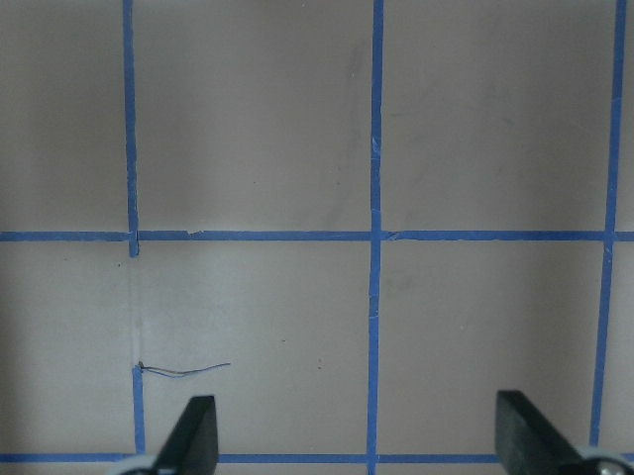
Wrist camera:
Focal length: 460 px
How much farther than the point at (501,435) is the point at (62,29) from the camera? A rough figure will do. 31 cm
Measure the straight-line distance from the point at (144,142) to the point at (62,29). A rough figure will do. 13 cm
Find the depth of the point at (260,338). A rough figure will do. 48 cm
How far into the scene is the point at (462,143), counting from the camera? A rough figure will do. 46 cm
